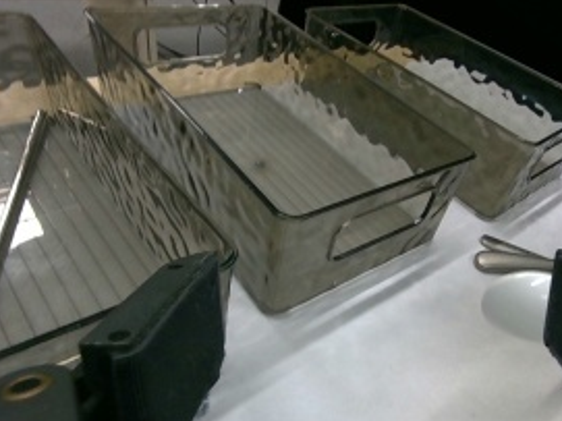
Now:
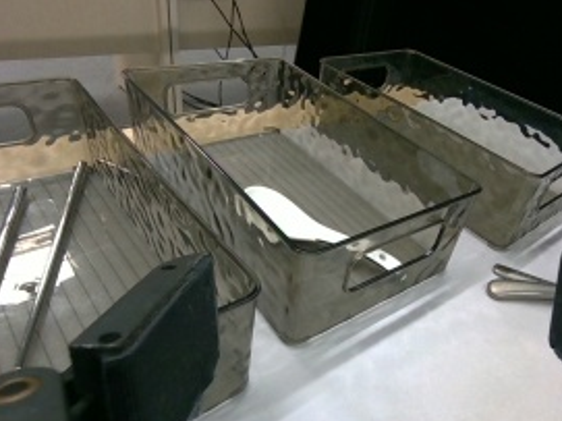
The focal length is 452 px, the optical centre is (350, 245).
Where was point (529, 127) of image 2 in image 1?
[522, 94]
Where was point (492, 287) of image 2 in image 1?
[480, 258]
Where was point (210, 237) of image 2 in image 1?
[182, 197]
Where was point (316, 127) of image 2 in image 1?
[300, 84]
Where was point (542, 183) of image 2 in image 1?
[535, 152]
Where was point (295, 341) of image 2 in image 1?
[275, 311]
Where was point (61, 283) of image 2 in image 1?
[17, 244]
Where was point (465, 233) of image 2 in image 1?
[454, 202]
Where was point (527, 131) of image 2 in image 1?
[520, 98]
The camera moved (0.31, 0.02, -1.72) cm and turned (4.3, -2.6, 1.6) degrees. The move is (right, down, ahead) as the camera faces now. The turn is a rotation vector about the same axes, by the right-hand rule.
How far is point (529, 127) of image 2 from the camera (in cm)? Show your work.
Match in image 1: (522, 94)
Lens distortion: small
Without the rotation = (522, 94) rotated by (-4.3, 2.6, -1.6) degrees = (538, 124)
Parallax in x = 538 - 529 = 9 px, too small to triangulate
Depth: about 48.2 cm
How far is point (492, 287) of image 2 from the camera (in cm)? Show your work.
Match in image 1: (480, 258)
Lens distortion: small
Without the rotation = (480, 258) rotated by (-4.3, 2.6, -1.6) degrees = (504, 289)
Parallax in x = 504 - 492 = 12 px
Pixels from centre = 504 - 350 = 154 px
Depth = (focal length * move right - pixels from centre * move ahead) / parallax = (452 * 0.31 - 154 * (-1.72)) / 12 = (140.12 - (-264.88)) / 12 = 405 / 12 = 33.8 cm
